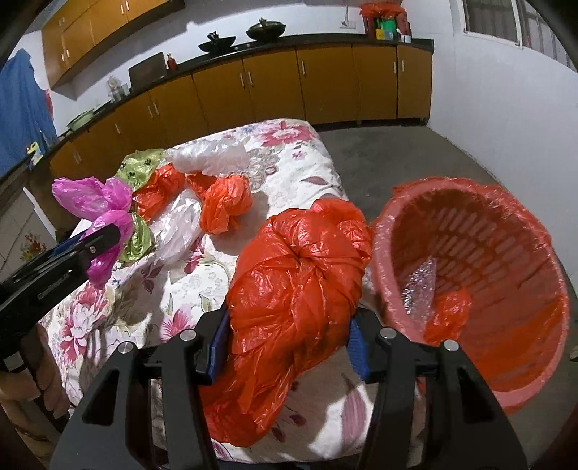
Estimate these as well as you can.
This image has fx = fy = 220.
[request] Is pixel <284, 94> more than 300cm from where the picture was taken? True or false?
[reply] False.
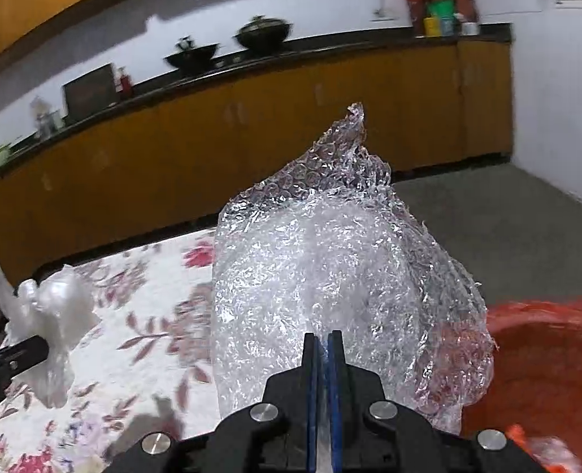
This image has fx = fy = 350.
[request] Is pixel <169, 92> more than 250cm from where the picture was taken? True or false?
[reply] False.
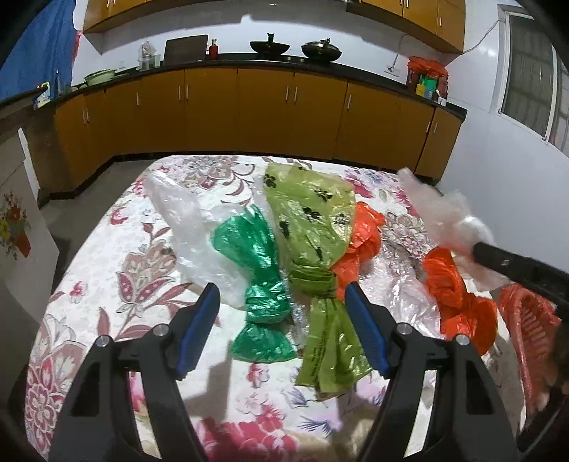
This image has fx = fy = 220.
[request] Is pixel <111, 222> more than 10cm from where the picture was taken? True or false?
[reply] True.
